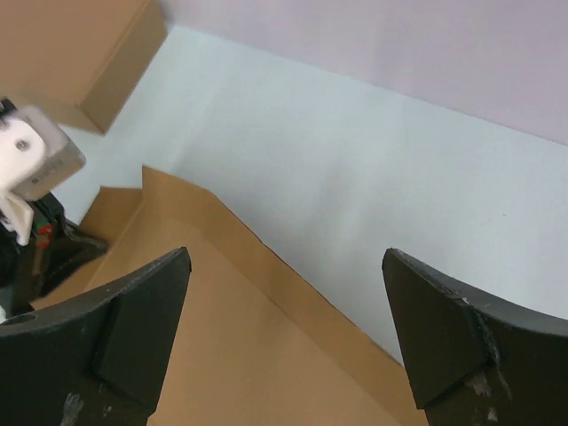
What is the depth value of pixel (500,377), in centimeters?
6.6cm
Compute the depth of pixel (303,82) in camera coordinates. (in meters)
0.474m
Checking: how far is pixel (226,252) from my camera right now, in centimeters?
38.6cm
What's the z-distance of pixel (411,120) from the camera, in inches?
17.7in
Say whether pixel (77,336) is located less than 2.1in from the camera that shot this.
No
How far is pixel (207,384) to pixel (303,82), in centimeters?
39.0cm
